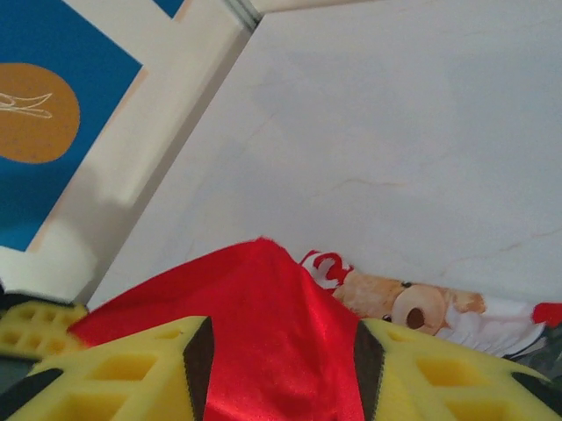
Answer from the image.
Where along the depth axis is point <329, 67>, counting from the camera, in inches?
21.2 in
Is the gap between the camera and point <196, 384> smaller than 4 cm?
no
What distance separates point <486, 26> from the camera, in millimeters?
403 mm
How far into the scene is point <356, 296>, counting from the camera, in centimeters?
33.2 cm
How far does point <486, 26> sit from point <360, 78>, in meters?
0.157 m
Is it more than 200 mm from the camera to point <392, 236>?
yes
